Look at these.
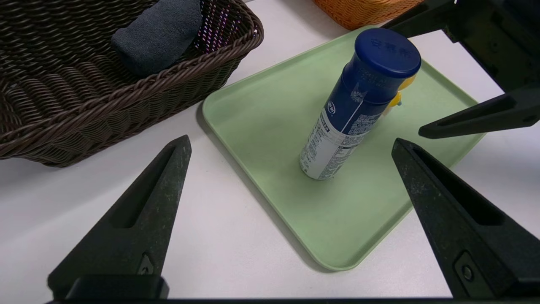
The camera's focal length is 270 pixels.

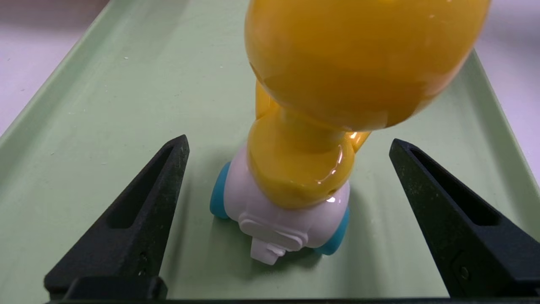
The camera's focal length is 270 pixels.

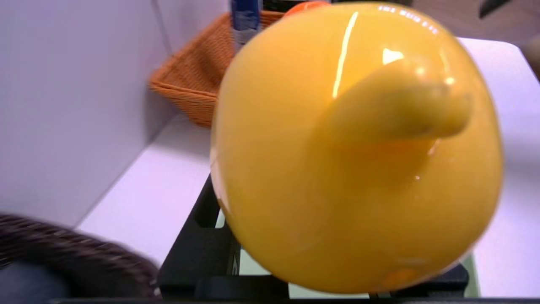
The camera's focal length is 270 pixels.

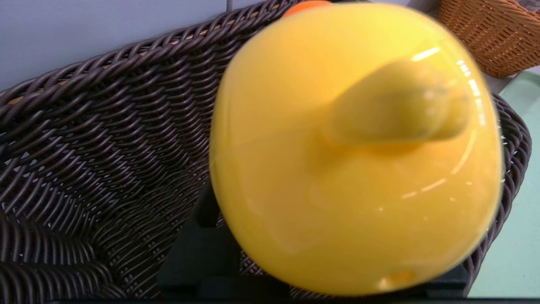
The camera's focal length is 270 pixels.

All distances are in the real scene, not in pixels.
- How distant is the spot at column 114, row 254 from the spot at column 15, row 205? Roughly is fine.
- Between the spot at column 15, row 205 and the spot at column 114, row 254, the distance is 0.06 m.
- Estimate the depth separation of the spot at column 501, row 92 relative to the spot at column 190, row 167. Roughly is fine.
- Compared with the spot at column 190, row 167, the spot at column 501, row 92 is farther from the lens by 0.15 m.
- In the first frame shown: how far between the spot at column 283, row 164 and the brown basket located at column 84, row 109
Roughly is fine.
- The spot at column 283, row 164 and the brown basket located at column 84, row 109 are 0.21 m apart.
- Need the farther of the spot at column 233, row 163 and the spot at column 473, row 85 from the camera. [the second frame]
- Given the spot at column 233, row 163 and the spot at column 473, row 85, the farther one from the lens is the spot at column 473, row 85.
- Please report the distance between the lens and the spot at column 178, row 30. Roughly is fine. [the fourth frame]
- Measured from the camera, the spot at column 178, row 30 is 0.16 m away.
